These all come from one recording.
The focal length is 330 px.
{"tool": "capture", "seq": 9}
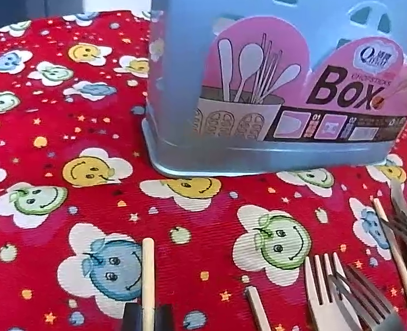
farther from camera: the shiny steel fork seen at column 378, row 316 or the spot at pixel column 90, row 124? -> The spot at pixel column 90, row 124.
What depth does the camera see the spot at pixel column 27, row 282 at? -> 11.1 centimetres.
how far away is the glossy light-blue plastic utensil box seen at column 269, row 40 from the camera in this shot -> 13.6 centimetres.
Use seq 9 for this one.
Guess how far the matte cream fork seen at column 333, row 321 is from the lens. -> 12.5 centimetres.
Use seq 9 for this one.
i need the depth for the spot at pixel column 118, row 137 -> 20.3 centimetres.
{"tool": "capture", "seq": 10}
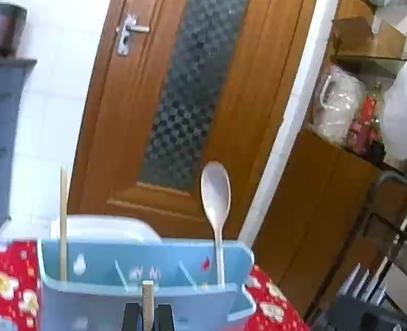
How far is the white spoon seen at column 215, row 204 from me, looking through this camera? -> 31.1 centimetres.
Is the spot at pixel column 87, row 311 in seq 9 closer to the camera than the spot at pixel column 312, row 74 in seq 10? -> Yes.
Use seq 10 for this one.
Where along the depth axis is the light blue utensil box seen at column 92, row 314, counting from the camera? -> 19.0 centimetres.
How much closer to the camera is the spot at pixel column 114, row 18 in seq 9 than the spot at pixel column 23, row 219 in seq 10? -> 110.2 centimetres.
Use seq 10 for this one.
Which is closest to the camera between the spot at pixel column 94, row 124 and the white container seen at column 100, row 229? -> The white container seen at column 100, row 229.
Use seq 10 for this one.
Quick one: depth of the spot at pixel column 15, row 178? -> 136.6 centimetres.
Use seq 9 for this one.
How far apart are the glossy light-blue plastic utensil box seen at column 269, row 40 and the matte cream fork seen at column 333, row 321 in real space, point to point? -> 12.5 centimetres.
